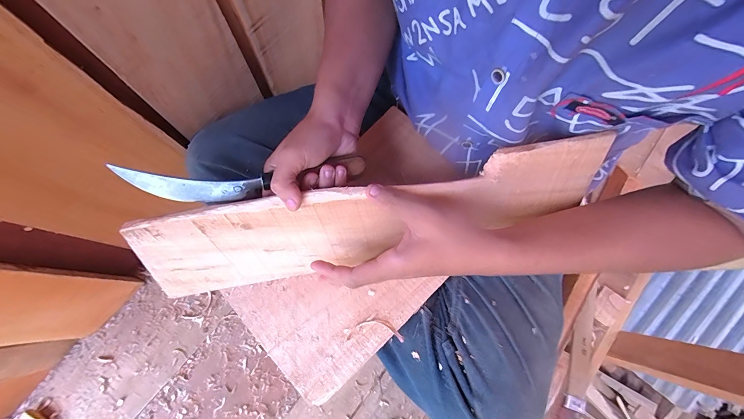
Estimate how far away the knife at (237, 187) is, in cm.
29.2
